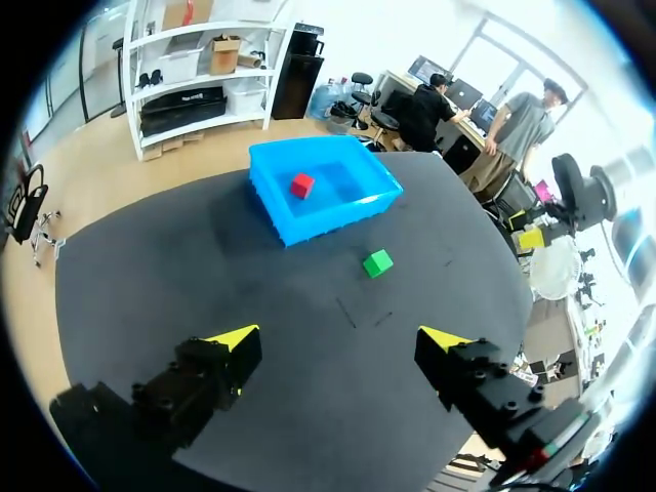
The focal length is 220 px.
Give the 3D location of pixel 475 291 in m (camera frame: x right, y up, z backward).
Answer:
(0.314, -0.093, -0.416)

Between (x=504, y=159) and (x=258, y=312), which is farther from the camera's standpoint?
(x=504, y=159)

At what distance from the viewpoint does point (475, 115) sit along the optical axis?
180.6cm

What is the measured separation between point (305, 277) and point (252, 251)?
8.5 cm

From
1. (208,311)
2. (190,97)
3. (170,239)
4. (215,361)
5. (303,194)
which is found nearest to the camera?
(215,361)

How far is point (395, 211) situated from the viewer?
439 millimetres

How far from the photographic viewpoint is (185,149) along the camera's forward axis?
1168 mm

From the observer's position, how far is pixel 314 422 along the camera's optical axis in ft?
0.67

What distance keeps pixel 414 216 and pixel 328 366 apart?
1.172 feet

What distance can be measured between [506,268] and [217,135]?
1.93m

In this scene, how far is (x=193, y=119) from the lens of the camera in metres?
1.09

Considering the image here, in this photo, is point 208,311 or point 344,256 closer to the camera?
point 208,311

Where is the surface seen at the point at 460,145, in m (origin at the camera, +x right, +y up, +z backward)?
(1.385, 1.192, -1.931)

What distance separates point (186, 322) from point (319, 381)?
0.607 ft

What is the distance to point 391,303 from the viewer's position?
325 millimetres

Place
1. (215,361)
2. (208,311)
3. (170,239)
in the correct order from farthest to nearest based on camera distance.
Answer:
1. (170,239)
2. (208,311)
3. (215,361)

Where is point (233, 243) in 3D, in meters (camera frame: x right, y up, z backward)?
(-0.151, 0.011, -0.287)

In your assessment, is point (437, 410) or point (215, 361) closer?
point (215, 361)

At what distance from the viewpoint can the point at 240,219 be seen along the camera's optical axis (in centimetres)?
30.9

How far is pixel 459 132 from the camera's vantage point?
79.94 inches

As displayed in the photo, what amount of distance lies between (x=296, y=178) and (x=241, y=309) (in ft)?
0.72

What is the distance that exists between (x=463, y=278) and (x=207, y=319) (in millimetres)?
486

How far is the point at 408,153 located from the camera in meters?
0.62
